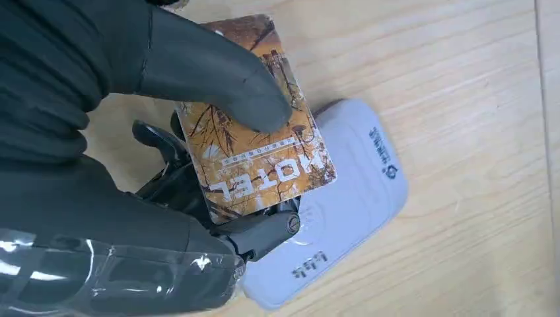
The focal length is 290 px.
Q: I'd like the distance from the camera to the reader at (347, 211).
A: 18.0 cm
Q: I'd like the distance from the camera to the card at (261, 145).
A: 12.4 cm
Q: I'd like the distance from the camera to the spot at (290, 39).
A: 18.0 cm
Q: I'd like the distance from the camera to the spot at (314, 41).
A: 18.4 cm
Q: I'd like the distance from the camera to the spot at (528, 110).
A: 25.2 cm
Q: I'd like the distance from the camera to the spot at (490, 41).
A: 22.2 cm
